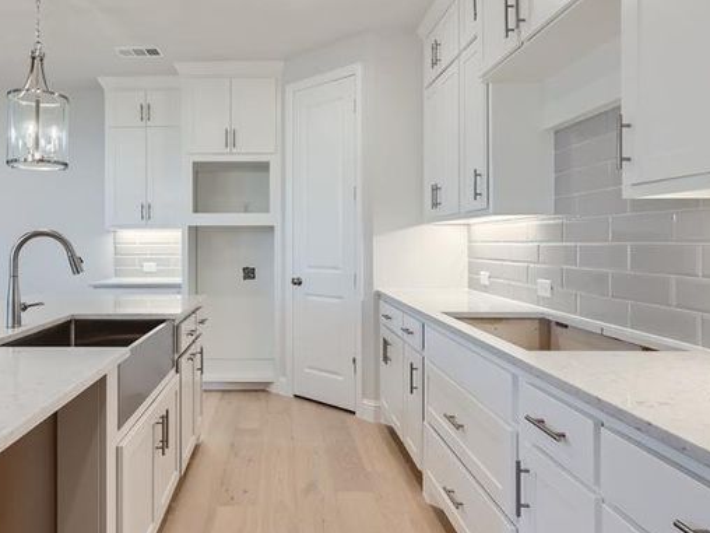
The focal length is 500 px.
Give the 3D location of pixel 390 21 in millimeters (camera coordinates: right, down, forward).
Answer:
(216, -1712, 3496)

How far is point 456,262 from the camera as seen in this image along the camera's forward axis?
12.3ft

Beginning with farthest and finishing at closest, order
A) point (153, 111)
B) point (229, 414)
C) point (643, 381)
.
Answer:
1. point (153, 111)
2. point (229, 414)
3. point (643, 381)

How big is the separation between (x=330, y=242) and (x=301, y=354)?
951 mm

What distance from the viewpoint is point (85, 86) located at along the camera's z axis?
183 inches

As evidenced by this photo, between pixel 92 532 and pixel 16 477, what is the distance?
0.26 meters

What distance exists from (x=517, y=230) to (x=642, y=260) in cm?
100

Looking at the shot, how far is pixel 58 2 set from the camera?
2.85 m

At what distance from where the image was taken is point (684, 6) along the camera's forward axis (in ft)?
4.35

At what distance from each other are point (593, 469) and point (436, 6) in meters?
2.85

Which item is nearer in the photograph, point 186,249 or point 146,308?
point 146,308

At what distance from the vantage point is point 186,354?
2.57m

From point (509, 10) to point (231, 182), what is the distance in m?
2.95

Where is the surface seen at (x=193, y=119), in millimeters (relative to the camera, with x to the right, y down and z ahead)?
(-1409, -1268, 4077)

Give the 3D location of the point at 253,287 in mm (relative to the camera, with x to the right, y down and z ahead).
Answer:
(-974, 185, 4566)

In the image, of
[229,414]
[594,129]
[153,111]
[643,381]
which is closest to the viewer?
[643,381]

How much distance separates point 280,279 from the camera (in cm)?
414

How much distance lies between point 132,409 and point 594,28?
2084 millimetres

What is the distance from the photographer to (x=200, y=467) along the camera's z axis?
2.77 metres

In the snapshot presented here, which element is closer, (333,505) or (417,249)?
(333,505)

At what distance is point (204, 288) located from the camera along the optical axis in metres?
4.48

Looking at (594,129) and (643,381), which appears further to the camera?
(594,129)

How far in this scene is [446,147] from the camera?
3.12 m
